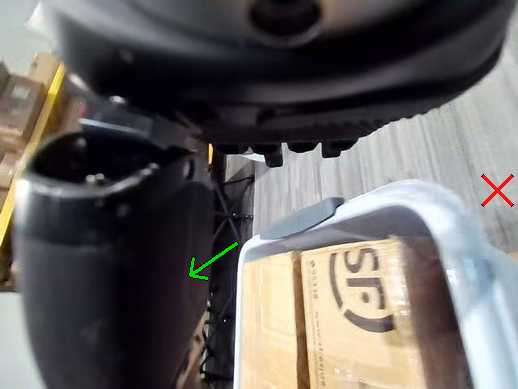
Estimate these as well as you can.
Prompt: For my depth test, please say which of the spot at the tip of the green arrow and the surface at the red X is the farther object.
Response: surface at the red X

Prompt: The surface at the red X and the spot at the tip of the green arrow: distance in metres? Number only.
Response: 0.787

